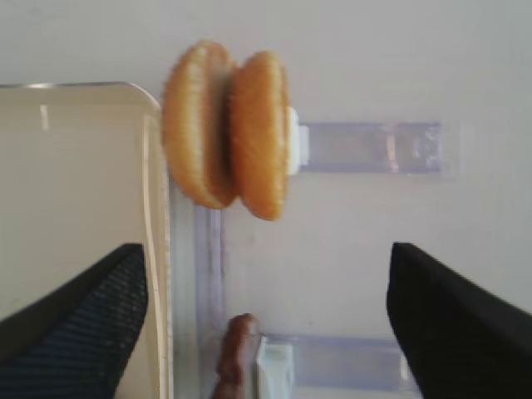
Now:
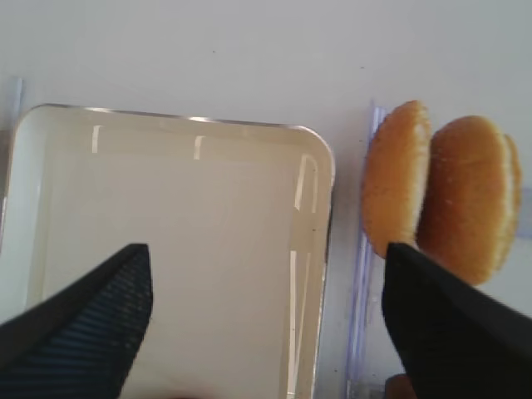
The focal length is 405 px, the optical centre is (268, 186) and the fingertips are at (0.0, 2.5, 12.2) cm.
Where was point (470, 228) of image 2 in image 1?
[251, 162]
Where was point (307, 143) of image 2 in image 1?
[141, 100]
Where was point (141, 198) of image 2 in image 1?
out of view
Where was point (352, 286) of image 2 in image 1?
[206, 240]
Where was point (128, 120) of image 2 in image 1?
out of view
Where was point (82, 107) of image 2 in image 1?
out of view
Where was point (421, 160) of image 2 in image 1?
[194, 99]
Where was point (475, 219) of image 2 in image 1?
[253, 153]
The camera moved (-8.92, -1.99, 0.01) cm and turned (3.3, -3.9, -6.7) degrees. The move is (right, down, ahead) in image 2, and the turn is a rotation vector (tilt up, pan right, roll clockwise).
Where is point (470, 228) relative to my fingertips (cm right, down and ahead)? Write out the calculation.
In image 1: (251, 162)
Lens distortion: small
With the camera's turn undone = (251, 162) rotated by (-3.3, 3.9, 6.7) degrees = (280, 185)
Disparity in x = 280 − 470 = -190 px
Pixels from centre = 280 − 268 = 12 px
Depth = (focal length × move right − pixels from centre × move ahead) ÷ disparity = (405 × (-8.92) − 12 × 0.01) ÷ (-190) = (-3612.6 − 0.12) ÷ (-190) = -3612.72 ÷ (-190) = 19.0 cm
Right of the camera = (x − centre x) × depth ÷ focal length = (470 − 268) × 19.0 ÷ 405 = 9.5 cm
Down from the camera = (y − centre y) × depth ÷ focal length = (228 − 186) × 19.0 ÷ 405 = 2.0 cm
From the fingertips = (right, down, depth) − fingertips = (9.5, 2.0, 19.0) − (0.0, 2.5, 12.2) = (9.5, -0.5, 6.8) cm
Between the fingers? no
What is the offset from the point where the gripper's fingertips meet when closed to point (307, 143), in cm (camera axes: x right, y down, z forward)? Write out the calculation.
In image 1: (141, 100)
Lens distortion: small
With the camera's turn undone = (141, 100) rotated by (-3.3, 3.9, 6.7) degrees = (181, 113)
Disparity in x = 181 − 307 = -126 px
Pixels from centre = 181 − 268 = -87 px
Depth = (focal length × move right − pixels from centre × move ahead) ÷ disparity = (405 × (-8.92) − (-87) × 0.01) ÷ (-126) = (-3612.6 − (-0.87)) ÷ (-126) = -3611.73 ÷ (-126) = 28.7 cm
Right of the camera = (x − centre x) × depth ÷ focal length = (307 − 268) × 28.7 ÷ 405 = 2.8 cm
Down from the camera = (y − centre y) × depth ÷ focal length = (143 − 186) × 28.7 ÷ 405 = -3.0 cm
From the fingertips = (right, down, depth) − fingertips = (2.8, -3.0, 28.7) − (0.0, 2.5, 12.2) = (2.8, -5.5, 16.5) cm
Between the fingers? no
